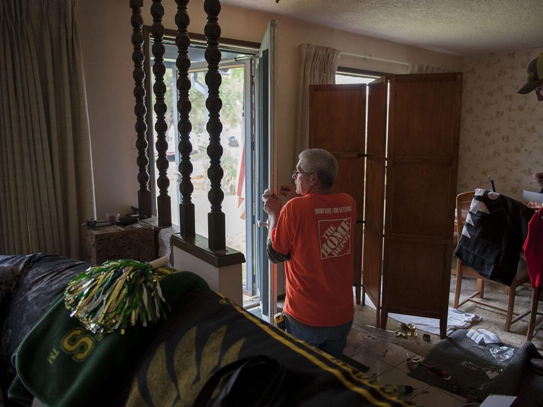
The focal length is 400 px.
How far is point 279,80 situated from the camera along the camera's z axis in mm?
3689

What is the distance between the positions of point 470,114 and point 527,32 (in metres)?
1.69

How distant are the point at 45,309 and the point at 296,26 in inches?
127

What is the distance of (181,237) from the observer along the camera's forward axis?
191 centimetres

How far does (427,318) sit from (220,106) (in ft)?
8.87

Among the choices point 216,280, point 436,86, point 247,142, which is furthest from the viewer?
point 247,142

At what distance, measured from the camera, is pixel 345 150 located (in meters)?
3.45

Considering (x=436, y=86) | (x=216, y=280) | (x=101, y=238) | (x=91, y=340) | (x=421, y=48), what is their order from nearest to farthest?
(x=91, y=340)
(x=216, y=280)
(x=101, y=238)
(x=436, y=86)
(x=421, y=48)

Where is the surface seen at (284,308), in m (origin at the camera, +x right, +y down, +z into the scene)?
(0.07, 0.54, 2.05)

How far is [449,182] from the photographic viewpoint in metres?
2.78

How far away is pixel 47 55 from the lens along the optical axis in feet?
7.67

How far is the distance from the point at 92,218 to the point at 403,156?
6.94 feet

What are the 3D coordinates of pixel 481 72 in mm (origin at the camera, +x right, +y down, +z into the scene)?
(2983, -1857, 5627)

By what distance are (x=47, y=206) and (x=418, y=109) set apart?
2503 millimetres

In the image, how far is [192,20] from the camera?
3.04 m

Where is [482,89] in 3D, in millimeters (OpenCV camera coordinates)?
(3009, -1623, 5650)

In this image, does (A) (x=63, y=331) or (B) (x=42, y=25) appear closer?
(A) (x=63, y=331)

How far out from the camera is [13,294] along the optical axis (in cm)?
163

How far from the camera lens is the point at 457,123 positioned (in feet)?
8.89

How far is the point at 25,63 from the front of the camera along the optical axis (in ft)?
7.47

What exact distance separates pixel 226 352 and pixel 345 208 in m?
1.12

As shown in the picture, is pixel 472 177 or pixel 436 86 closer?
pixel 436 86

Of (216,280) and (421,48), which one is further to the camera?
(421,48)
